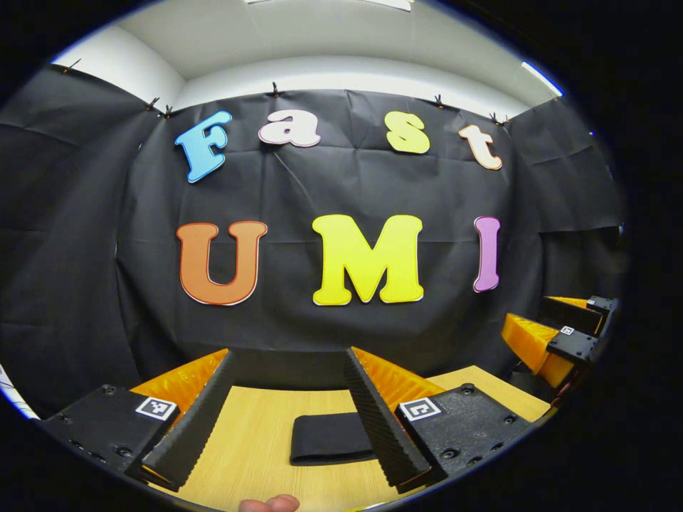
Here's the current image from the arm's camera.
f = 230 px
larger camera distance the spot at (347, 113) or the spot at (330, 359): spot at (347, 113)
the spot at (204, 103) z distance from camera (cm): 68.9
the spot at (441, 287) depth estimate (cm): 69.9
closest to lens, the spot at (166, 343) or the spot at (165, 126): spot at (166, 343)
